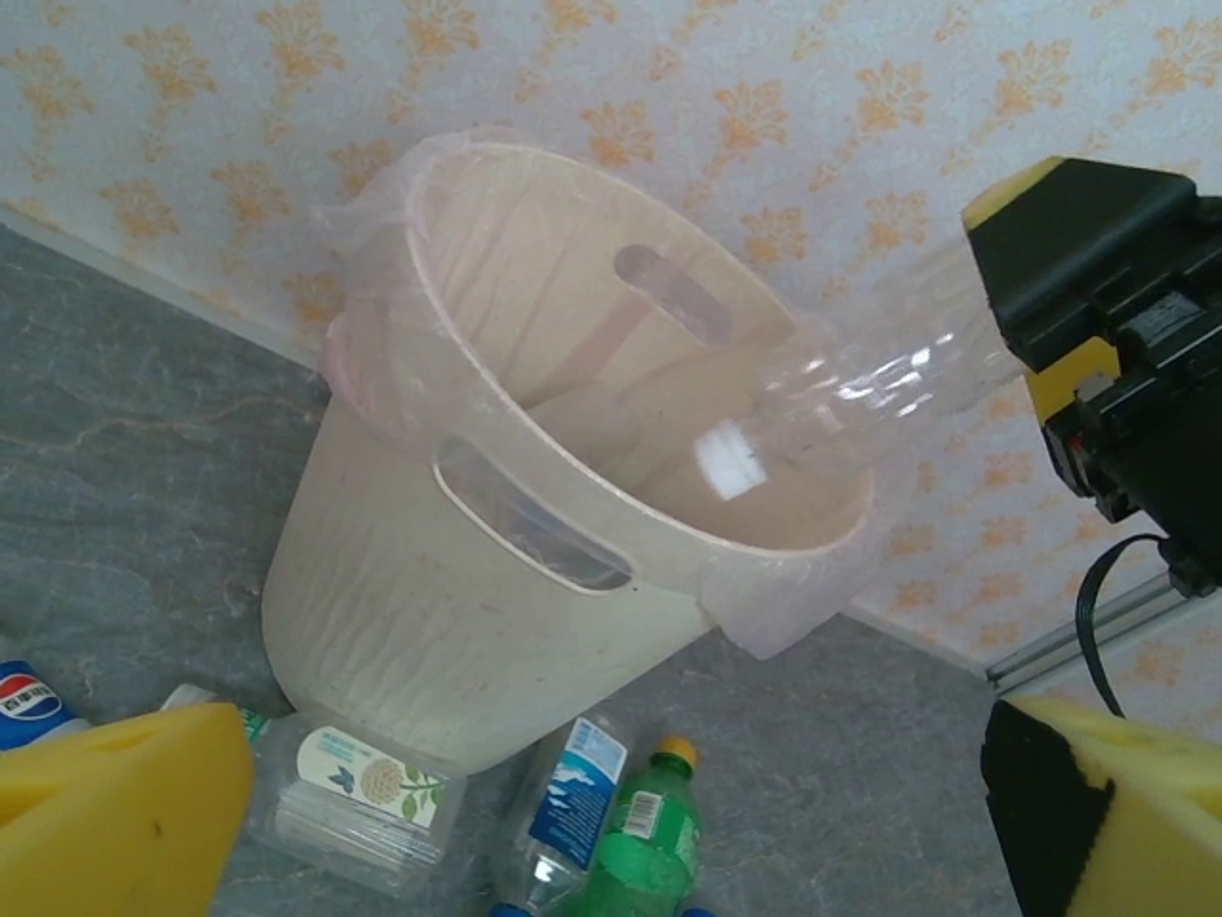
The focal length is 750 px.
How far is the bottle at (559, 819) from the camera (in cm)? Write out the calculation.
True size: about 5.5 cm
Opposite edges: (513, 803), (600, 833)
Size in pixels = sqrt((600 - 513)^2 + (833 - 803)^2) = 92 px
Distance = focal length * true size / size in pixels = 750 * 5.5 / 92 = 44.8 cm
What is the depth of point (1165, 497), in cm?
22.1
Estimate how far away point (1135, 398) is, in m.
0.215
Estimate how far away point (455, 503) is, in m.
0.291
